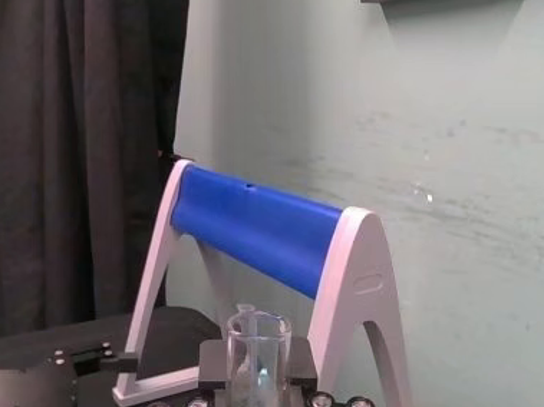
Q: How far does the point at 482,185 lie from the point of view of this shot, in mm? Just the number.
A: 757
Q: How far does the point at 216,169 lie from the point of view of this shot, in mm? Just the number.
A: 1365
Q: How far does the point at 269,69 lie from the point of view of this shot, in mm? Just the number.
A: 1133
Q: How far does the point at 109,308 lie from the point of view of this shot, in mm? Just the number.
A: 997
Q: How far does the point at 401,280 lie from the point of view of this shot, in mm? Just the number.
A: 902
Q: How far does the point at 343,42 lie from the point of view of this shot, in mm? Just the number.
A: 939
